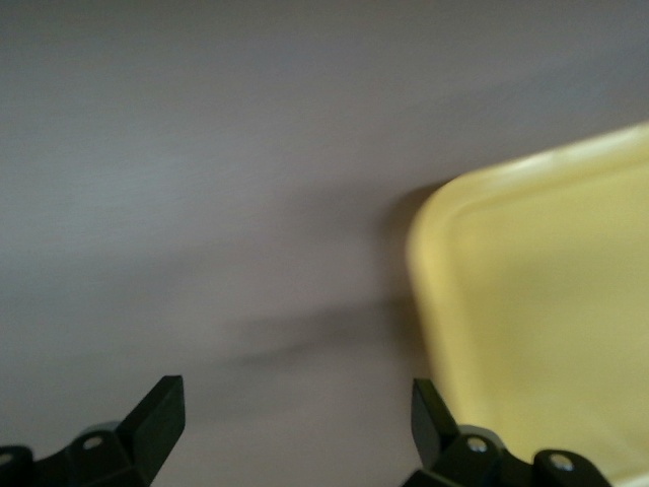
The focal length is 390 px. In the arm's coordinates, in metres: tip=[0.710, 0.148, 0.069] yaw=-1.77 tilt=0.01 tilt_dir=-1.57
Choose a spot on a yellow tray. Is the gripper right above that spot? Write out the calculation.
Yellow tray: pixel (528, 249)
Where the gripper would land: (306, 331)
Error right in the picture: about 0.131 m
Error up in the picture: about 0.048 m
Picture right, in the arm's axes = (cos(yaw), sin(yaw)) = (cos(-1.77), sin(-1.77)) = (-0.198, -0.980)
Picture up, in the arm's axes = (-sin(yaw), cos(yaw)) = (0.980, -0.198)
Move = error right * picture right + error up * picture up = 0.131 * (-0.198, -0.980) + 0.048 * (0.980, -0.198) = (0.021, -0.138) m
New position = tip + move = (0.710, 0.148) + (0.021, -0.138) = (0.731, 0.010) m
Length of the move = sqrt(0.021^2 + (-0.138)^2) = 0.140 m
Lined up (within 0.02 m)? 0.140 >= 0.02, so no
